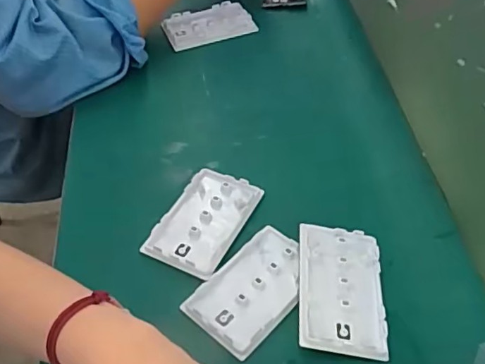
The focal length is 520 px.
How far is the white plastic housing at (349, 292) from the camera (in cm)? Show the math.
Opposite edges: (344, 229), (344, 355)
True span: about 9.5 cm
Span in pixels = 355 - 229 = 126 px
Depth = focal length * true span / span in pixels = 520 * 9.5 / 126 = 39.2 cm
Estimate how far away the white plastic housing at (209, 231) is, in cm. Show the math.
Opposite edges: (232, 176), (172, 267)
True span: about 9.6 cm
Span in pixels = sqrt((232 - 172)^2 + (267 - 176)^2) = 109 px
Depth = focal length * true span / span in pixels = 520 * 9.6 / 109 = 45.8 cm
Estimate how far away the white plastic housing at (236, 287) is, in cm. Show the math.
Opposite edges: (296, 242), (209, 336)
True span: about 10.2 cm
Span in pixels = sqrt((296 - 209)^2 + (336 - 242)^2) = 128 px
Depth = focal length * true span / span in pixels = 520 * 10.2 / 128 = 41.4 cm
